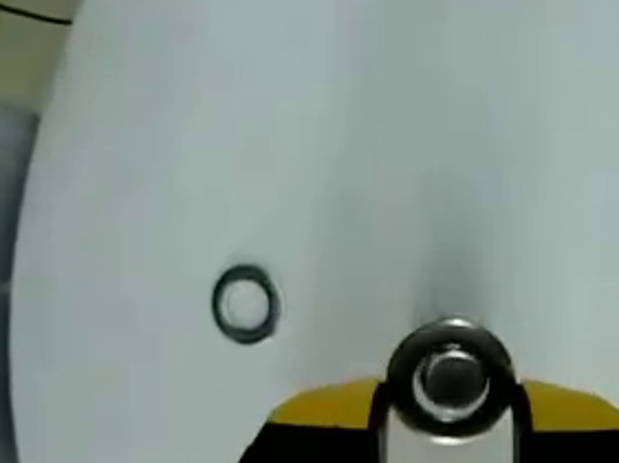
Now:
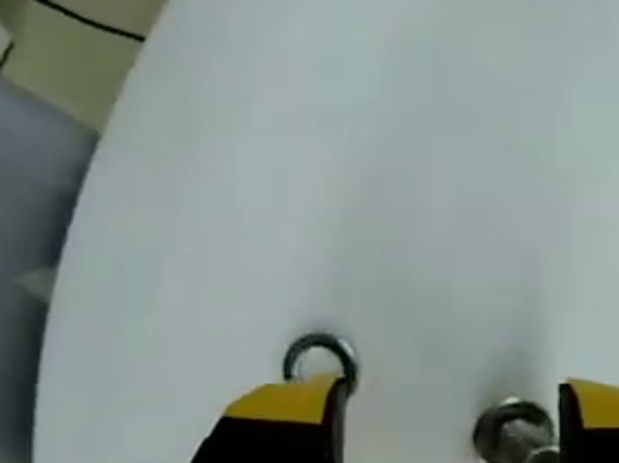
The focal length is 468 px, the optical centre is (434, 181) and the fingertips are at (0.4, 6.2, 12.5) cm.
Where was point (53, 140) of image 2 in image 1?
out of view
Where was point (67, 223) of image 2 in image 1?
[19, 207]
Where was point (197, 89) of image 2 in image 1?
[121, 54]
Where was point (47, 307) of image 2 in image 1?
[9, 294]
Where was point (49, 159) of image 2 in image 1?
out of view
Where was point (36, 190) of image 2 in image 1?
out of view
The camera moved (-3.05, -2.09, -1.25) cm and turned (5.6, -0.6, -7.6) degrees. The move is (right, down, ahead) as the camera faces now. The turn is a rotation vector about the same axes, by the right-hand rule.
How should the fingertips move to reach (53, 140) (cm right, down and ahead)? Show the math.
In image 1: out of view, so can't triangulate
Estimated depth ≈ 21.1 cm
Right of the camera ≈ -22.8 cm
Down from the camera ≈ -2.5 cm
From the fingertips = (right, down, depth) − fingertips = (-22.8, -2.5, 21.1) − (0.4, 6.2, 12.5) = (-23.2, -8.7, 8.6) cm
Between the fingers? no
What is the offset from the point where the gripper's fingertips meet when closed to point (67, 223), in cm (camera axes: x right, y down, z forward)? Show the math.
In image 1: (19, 207)
Lens distortion: too large to triangulate
Estimated depth ≈ 22.3 cm
Right of the camera ≈ -22.7 cm
Down from the camera ≈ 2.6 cm
From the fingertips = (right, down, depth) − fingertips = (-22.7, 2.6, 22.3) − (0.4, 6.2, 12.5) = (-23.1, -3.6, 9.8) cm
Between the fingers? no
